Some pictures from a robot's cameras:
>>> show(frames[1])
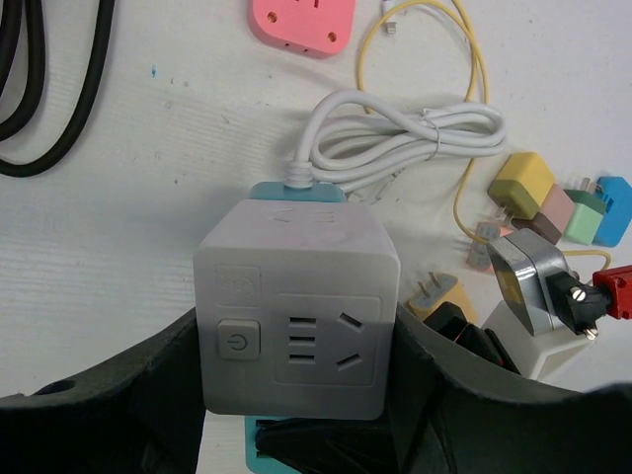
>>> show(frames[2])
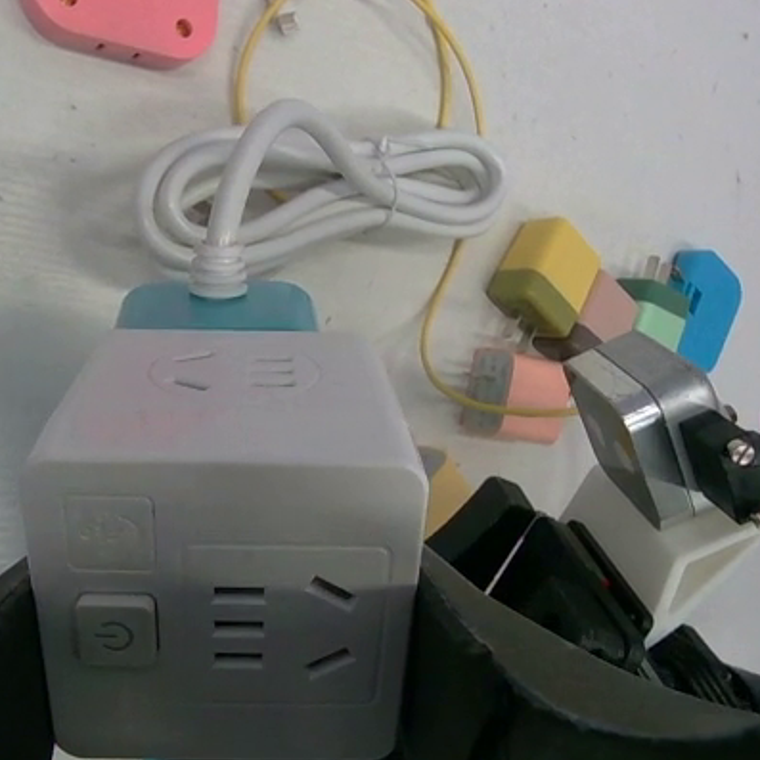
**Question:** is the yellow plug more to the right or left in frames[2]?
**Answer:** Right

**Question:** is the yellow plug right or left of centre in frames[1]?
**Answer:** Right

